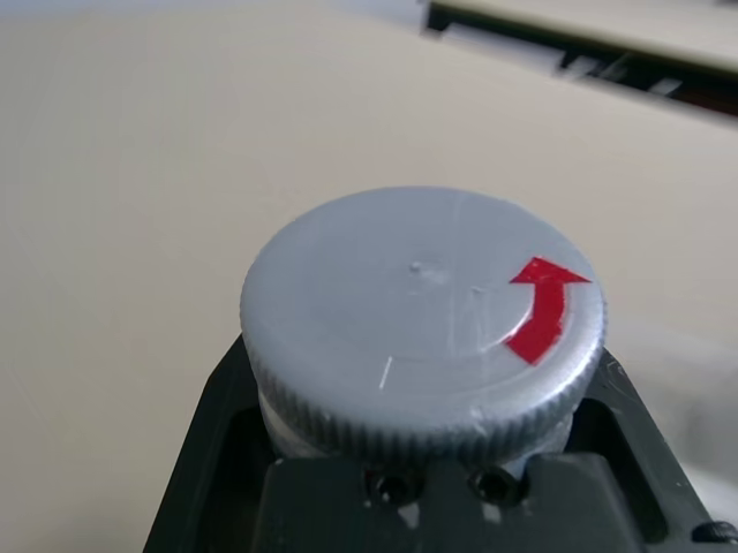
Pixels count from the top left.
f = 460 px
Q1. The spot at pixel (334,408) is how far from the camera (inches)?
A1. roughly 2.4 in

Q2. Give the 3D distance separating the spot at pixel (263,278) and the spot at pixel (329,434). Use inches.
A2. roughly 1.1 in

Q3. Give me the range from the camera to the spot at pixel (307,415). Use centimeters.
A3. roughly 6.4 cm

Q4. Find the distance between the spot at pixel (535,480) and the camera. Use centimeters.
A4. roughly 5.8 cm

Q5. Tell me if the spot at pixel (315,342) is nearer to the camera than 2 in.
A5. no

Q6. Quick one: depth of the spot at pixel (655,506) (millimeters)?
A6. roughly 63 mm

